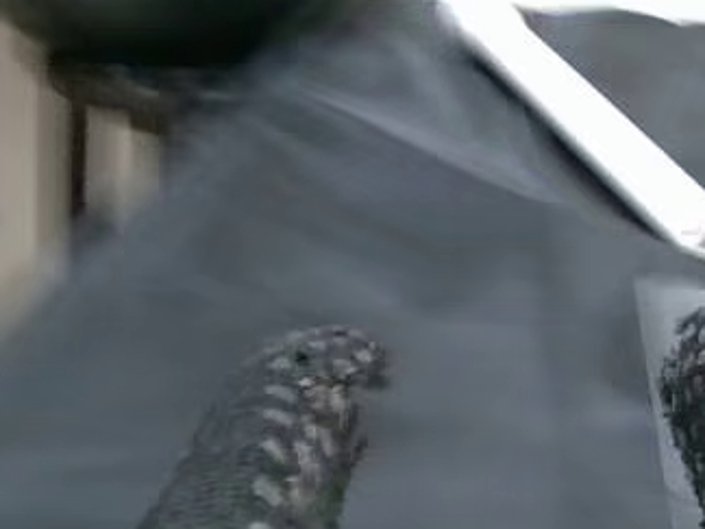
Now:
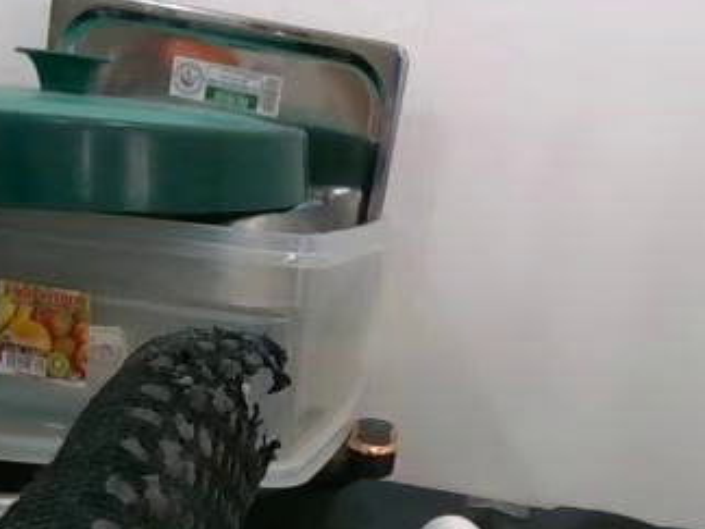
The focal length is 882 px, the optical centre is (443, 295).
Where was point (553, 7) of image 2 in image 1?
out of view
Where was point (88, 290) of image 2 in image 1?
out of view
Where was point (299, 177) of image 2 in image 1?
out of view
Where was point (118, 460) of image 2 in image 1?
on the gripper
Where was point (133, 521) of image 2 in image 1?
on the gripper
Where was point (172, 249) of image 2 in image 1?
out of view
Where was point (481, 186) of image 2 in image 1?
out of view
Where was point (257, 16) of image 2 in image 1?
out of view
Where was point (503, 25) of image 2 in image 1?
out of view
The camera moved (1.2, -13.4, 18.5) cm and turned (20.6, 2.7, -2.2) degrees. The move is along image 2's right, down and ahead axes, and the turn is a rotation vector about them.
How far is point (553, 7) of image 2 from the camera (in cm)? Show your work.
Same point in image 1: out of view, so can't triangulate
Estimated depth: about 70.8 cm
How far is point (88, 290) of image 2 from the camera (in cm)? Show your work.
Same point in image 1: out of view, so can't triangulate
Estimated depth: about 49.3 cm
